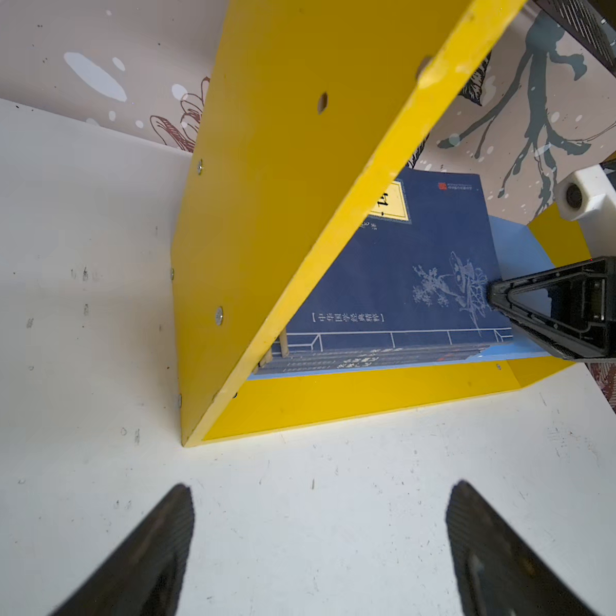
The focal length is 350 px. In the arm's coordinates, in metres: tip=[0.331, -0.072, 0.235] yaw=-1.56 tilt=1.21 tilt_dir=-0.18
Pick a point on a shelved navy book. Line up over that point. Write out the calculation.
Shelved navy book: pixel (395, 306)
Spot straight below the gripper: (174, 573)
Gap right in the picture ≈ 0.072 m
Gap up in the picture ≈ 0.114 m
Picture right, in the arm's axes = (cos(yaw), sin(yaw)) = (cos(-1.56), sin(-1.56)) = (0.011, -1.000)
Picture up, in the arm's axes = (-sin(yaw), cos(yaw)) = (1.000, 0.011)
Move = gap right · picture right + gap up · picture up = 0.072 · (0.011, -1.000) + 0.114 · (1.000, 0.011) = (0.115, -0.071) m
Goal = tip + move = (0.331, -0.072) + (0.115, -0.071) = (0.446, -0.143) m
Length of the move = √(0.115² + (-0.071)²) = 0.135 m
Lined up to begin with (within 0.02 m)? 0.135 ≥ 0.02, so no
